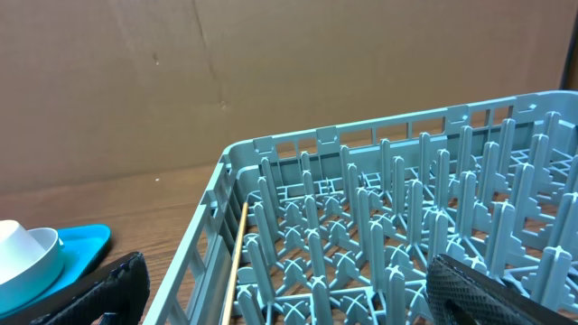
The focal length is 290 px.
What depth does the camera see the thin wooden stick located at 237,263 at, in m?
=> 0.322 m
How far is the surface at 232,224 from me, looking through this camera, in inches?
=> 14.8 in
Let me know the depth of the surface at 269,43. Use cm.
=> 54.5 cm
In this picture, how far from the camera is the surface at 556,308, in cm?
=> 20.6 cm
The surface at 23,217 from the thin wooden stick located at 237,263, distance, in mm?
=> 540 mm
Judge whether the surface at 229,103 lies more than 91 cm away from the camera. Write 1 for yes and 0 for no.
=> 0
